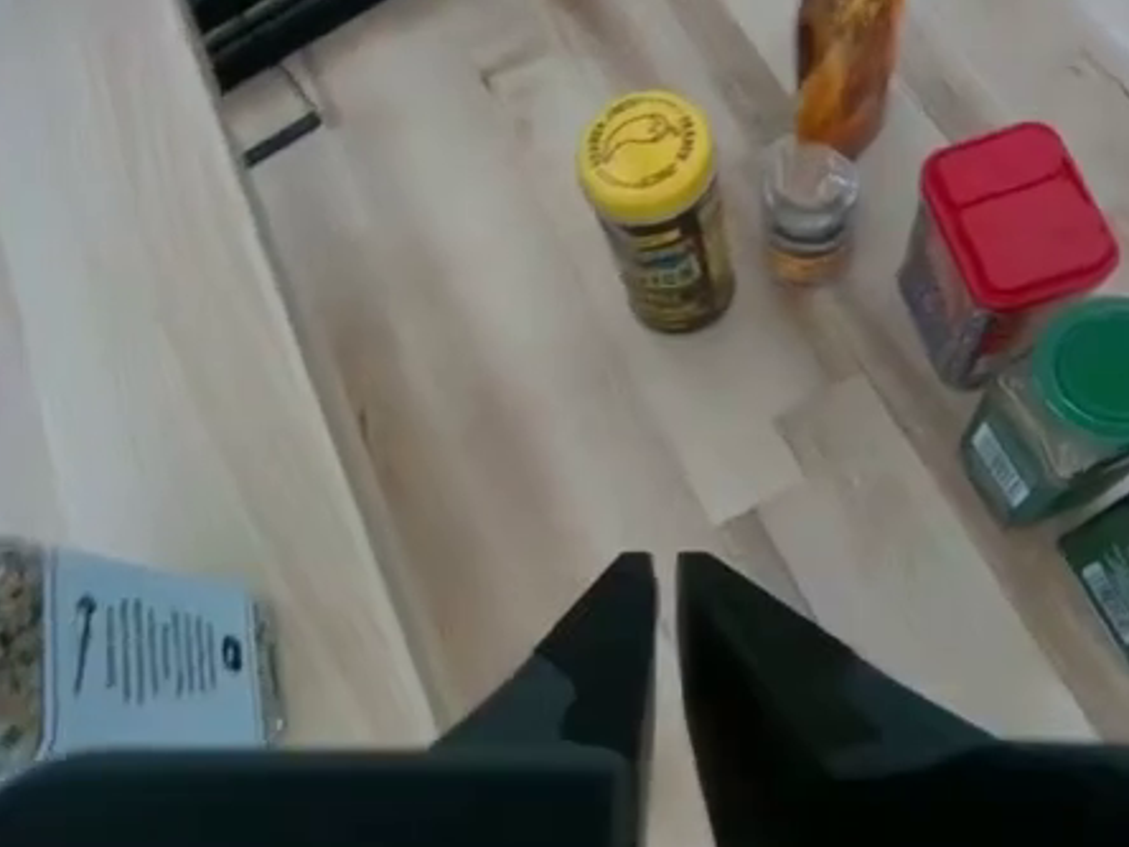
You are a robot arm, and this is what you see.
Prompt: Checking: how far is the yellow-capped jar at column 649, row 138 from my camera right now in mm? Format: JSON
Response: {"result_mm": 286}

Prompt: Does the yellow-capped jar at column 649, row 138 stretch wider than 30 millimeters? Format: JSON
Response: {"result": true}

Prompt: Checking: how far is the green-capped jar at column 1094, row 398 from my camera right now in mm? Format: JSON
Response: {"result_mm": 229}

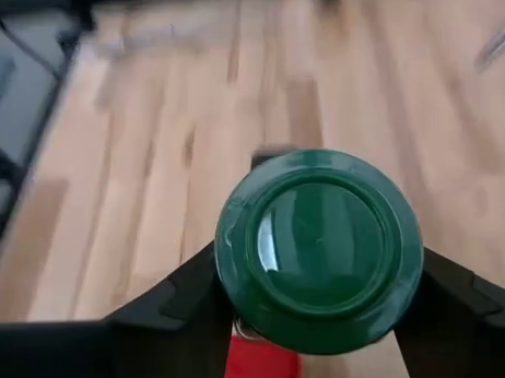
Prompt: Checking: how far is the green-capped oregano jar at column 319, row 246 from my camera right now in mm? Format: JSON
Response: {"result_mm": 76}

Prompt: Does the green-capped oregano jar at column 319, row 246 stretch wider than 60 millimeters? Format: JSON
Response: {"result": false}

